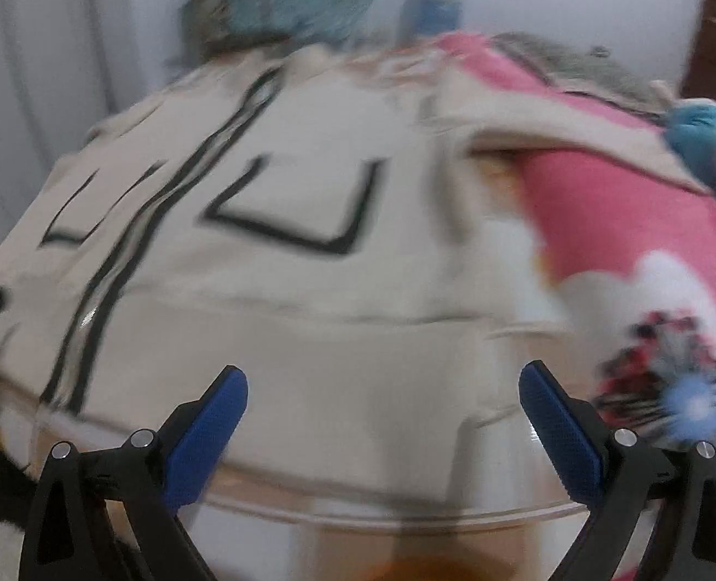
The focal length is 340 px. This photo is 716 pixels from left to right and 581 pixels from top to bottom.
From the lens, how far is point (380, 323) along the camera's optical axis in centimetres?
17.9

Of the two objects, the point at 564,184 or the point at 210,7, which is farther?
the point at 210,7

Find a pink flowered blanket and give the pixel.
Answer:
(686,297)

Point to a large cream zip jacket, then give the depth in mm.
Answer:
(286, 297), 192 mm

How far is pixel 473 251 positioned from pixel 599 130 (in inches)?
11.95

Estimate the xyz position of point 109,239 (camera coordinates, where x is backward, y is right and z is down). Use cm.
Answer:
(-22.2, -20.6, -3.9)

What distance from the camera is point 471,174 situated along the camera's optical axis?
22.6 cm

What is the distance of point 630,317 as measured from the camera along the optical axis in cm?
15.2

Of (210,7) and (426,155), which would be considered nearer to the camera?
(426,155)

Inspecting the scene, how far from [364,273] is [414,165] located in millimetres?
132

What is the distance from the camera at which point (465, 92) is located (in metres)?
0.34

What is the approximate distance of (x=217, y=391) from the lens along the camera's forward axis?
94 millimetres

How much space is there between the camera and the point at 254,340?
0.570 feet

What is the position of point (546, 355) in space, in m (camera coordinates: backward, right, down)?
(-0.159, 0.100, 0.036)

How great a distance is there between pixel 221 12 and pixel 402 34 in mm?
1094

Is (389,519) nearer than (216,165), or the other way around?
(389,519)

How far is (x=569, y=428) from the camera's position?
2.76 inches

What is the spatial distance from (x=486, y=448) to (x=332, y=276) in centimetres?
12.9

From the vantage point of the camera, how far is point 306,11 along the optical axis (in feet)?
4.78
